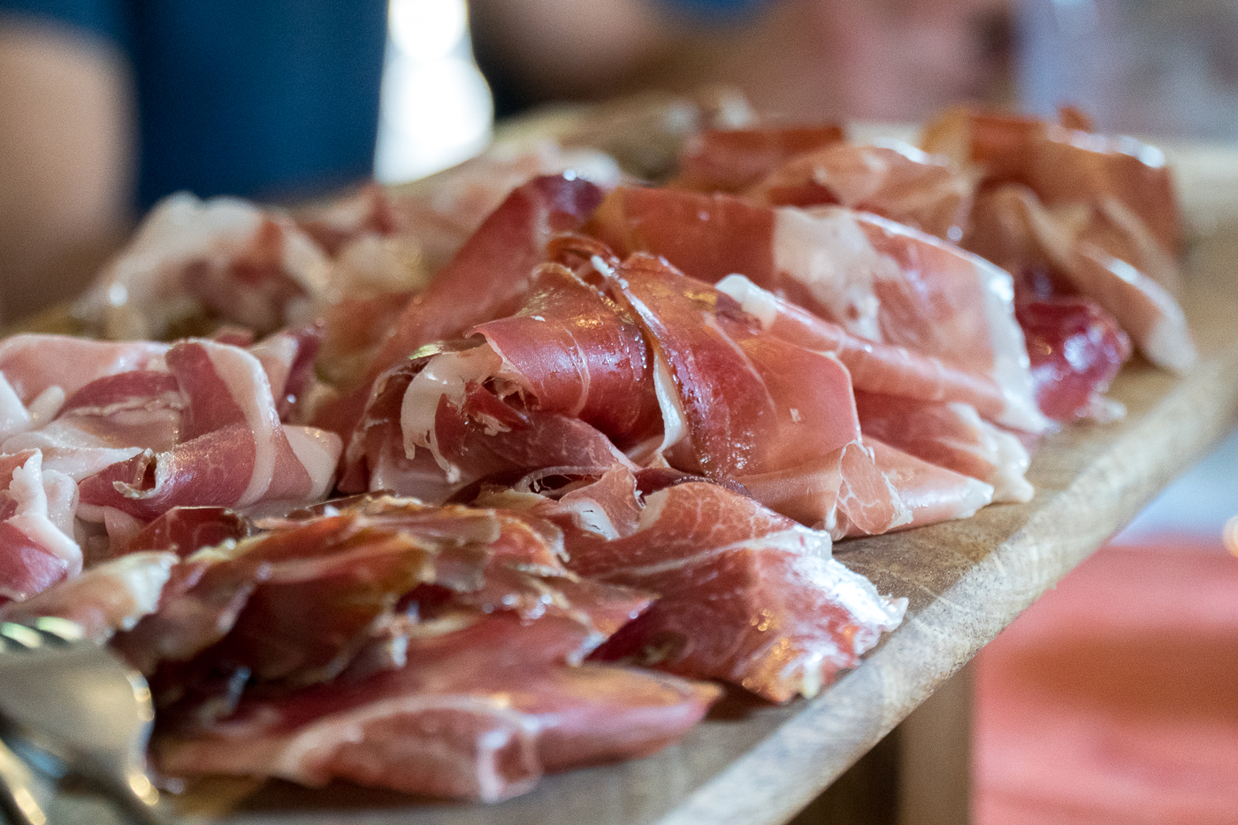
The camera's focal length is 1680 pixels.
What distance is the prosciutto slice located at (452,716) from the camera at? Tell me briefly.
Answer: Roughly 32.4cm.
